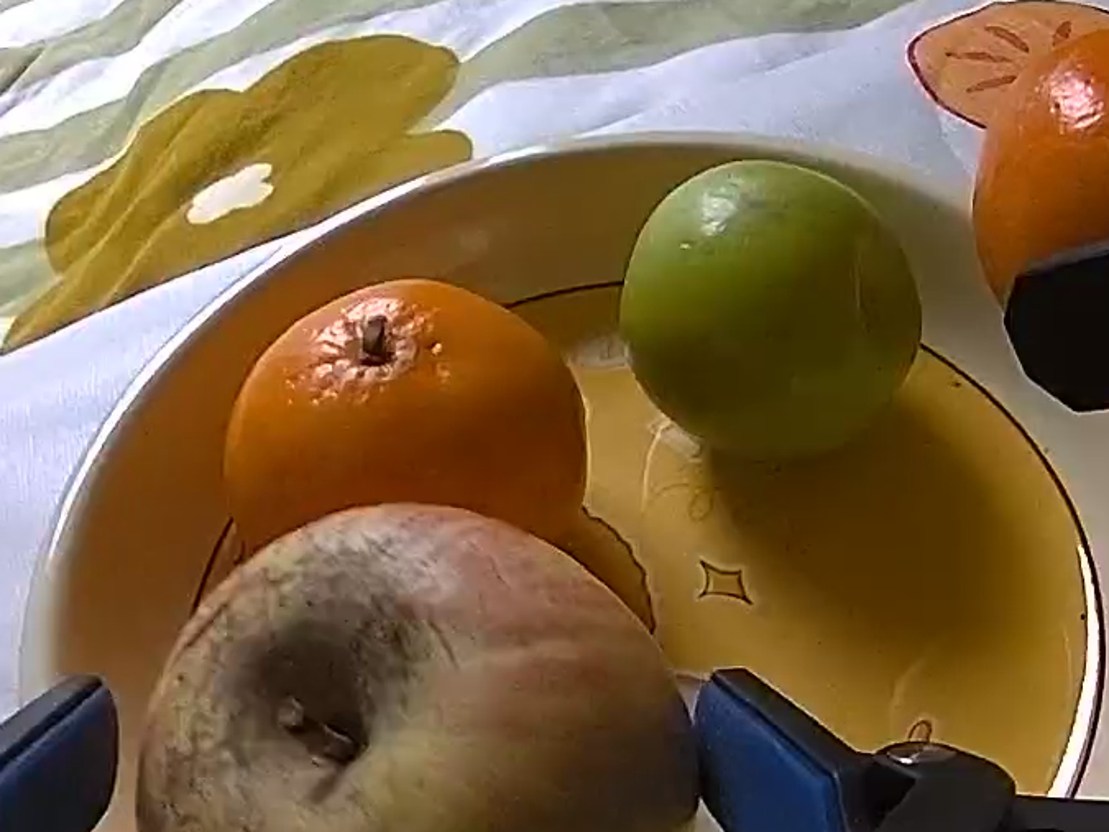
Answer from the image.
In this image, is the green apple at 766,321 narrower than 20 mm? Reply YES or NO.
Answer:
NO
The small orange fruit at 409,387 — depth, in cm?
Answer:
19 cm
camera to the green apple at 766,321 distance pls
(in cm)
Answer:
19 cm
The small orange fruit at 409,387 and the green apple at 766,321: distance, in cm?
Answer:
6 cm
